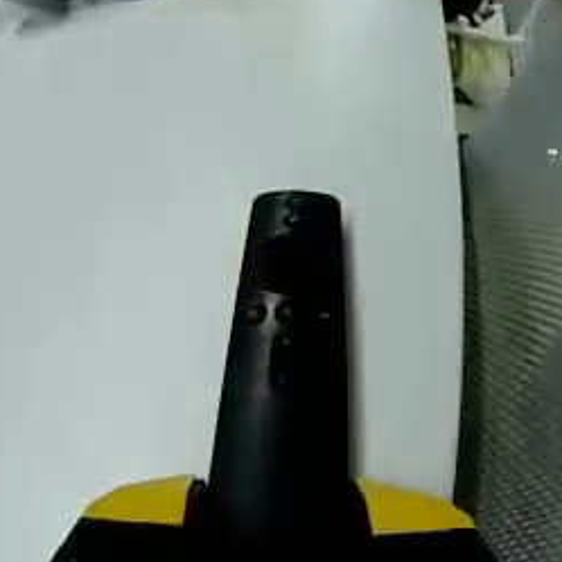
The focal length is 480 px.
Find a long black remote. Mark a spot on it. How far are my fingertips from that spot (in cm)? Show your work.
Where the fingertips would meet: pixel (272, 425), depth ≈ 12.4 cm
Long black remote: pixel (281, 484), depth ≈ 10.4 cm
Forward = object depth - fingertip depth = 10.4 - 12.4 = -2.0 cm
Right of the fingertips ≈ 0.2 cm
Down from the fingertips ≈ 0.7 cm
Total distance = sqrt(forward^2 + right^2 + down^2) = sqrt((-2.0)^2 + 0.2^2 + 0.7^2) = 2.1 cm
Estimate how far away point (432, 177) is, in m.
0.23
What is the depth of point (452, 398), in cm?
14.3
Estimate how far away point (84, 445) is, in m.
0.13
